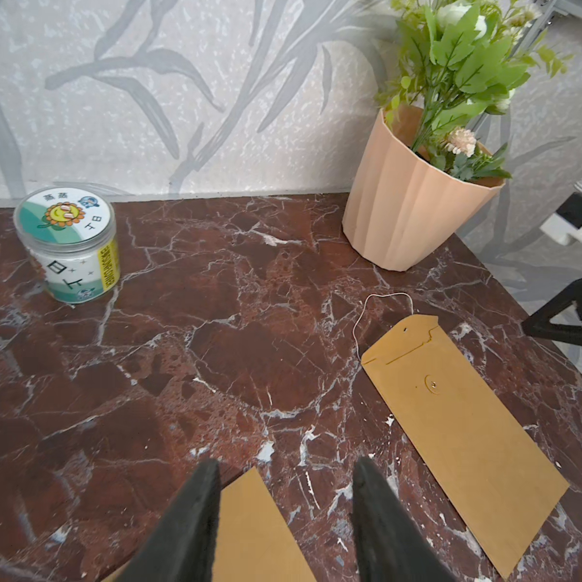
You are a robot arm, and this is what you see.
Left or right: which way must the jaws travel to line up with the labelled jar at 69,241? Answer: Left
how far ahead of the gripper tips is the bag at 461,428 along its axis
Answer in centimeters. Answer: ~23.2 cm
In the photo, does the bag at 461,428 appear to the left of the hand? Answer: No
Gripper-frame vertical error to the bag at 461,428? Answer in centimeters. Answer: Down: 24.6 cm
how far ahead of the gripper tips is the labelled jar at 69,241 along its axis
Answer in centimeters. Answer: ~22.8 cm
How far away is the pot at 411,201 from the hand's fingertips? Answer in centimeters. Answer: ~42.3 cm
